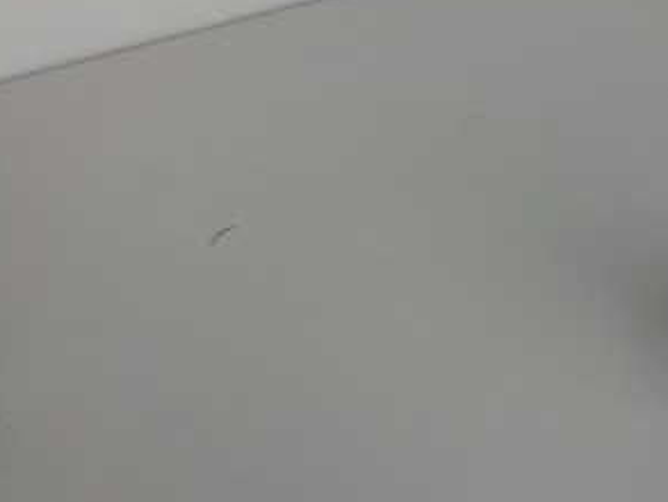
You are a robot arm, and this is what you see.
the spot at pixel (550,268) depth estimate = 50 centimetres
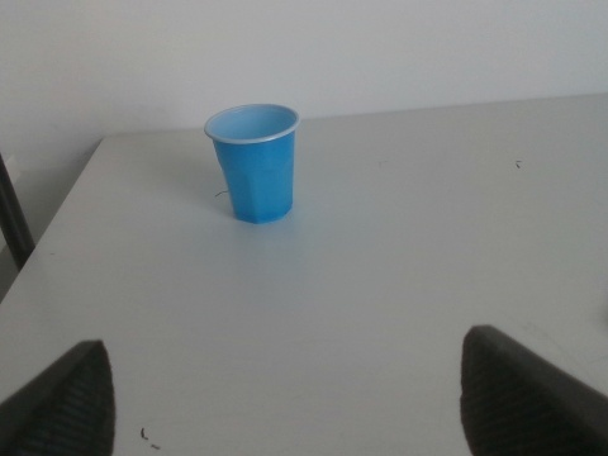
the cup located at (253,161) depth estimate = 41 centimetres
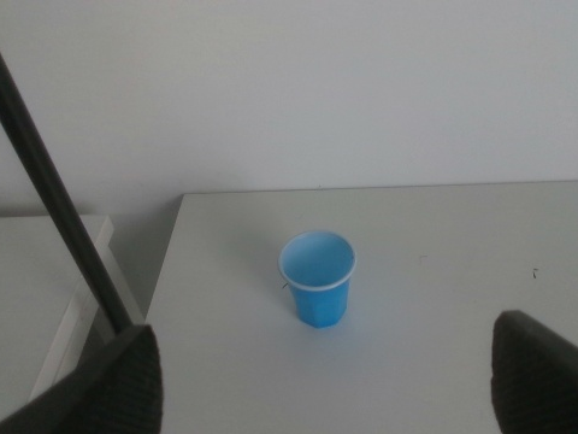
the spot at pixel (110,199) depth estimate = 72 centimetres
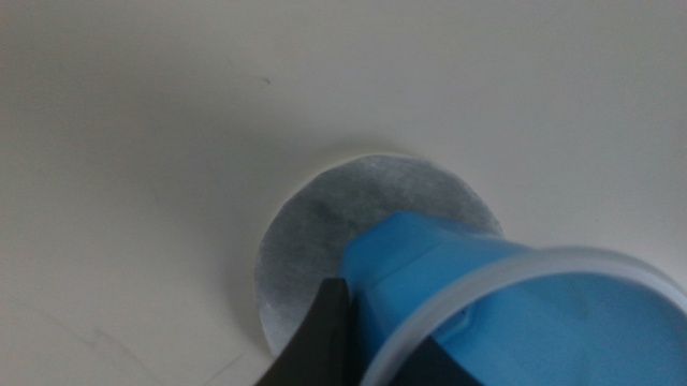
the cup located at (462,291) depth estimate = 15 centimetres
